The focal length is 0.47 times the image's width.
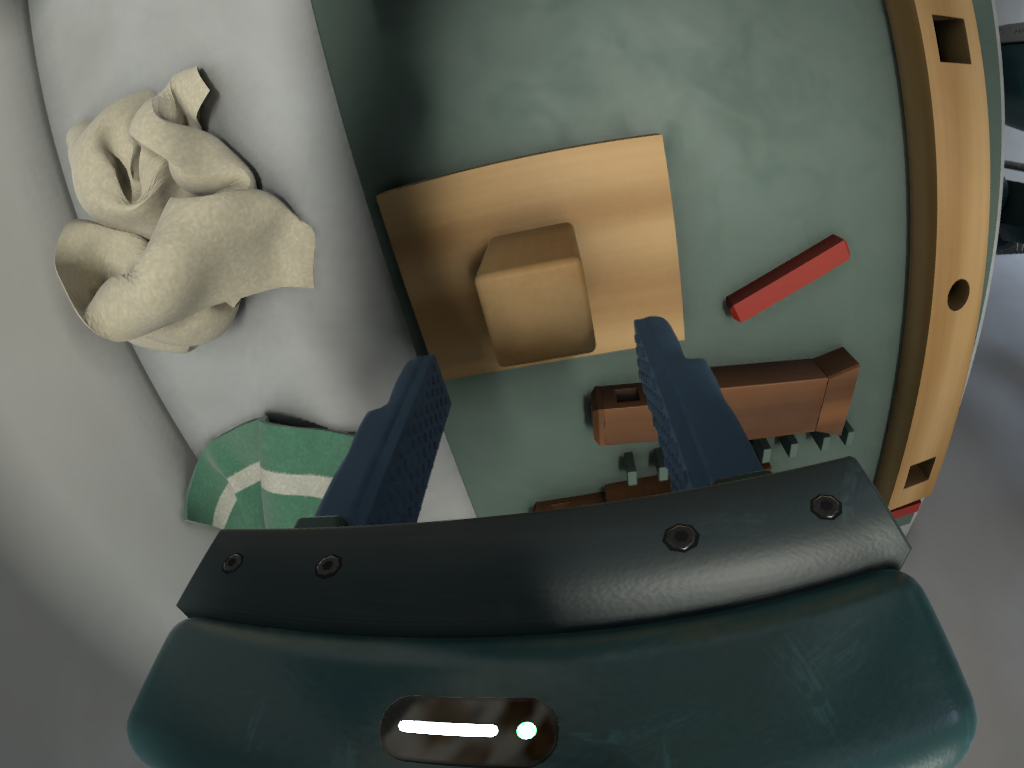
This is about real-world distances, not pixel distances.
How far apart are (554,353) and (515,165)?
9.0cm

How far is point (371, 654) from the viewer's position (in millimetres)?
50

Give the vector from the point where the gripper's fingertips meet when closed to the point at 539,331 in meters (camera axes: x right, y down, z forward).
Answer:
(0.002, -0.013, 0.028)

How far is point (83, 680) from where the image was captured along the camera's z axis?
0.18m

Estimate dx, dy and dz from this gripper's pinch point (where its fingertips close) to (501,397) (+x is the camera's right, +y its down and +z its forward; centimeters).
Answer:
(-1.5, 1.5, 13.5)

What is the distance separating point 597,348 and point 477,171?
0.11 m

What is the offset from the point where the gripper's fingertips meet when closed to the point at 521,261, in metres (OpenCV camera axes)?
(-0.005, -0.039, 0.022)

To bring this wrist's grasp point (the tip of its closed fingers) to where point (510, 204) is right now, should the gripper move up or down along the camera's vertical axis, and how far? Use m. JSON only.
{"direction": "up", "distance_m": 0.077}

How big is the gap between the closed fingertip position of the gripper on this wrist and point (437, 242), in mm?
105

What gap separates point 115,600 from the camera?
23.8 centimetres

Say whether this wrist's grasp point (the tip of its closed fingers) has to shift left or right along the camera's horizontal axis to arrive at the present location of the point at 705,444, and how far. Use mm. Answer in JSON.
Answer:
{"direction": "right", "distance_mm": 29}

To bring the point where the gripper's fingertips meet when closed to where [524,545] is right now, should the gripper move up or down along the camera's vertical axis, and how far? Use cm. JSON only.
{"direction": "down", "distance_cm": 2.8}

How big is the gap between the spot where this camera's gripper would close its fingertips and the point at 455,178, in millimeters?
109

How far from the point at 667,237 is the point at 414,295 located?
0.425 feet

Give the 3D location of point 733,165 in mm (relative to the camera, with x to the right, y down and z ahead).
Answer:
(110, -109, 204)

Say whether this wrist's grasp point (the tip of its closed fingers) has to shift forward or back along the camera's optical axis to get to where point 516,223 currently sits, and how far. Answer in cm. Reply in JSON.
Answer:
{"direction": "forward", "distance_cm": 6.4}

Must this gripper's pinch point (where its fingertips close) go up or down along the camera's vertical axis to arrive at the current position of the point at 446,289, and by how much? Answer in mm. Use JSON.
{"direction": "up", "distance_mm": 41}

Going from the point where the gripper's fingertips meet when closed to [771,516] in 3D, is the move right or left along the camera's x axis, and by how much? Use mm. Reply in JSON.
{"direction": "right", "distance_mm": 26}

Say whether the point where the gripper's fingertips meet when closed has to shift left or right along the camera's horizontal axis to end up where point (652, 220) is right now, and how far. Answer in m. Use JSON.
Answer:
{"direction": "right", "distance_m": 0.058}

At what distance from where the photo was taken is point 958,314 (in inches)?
7.98
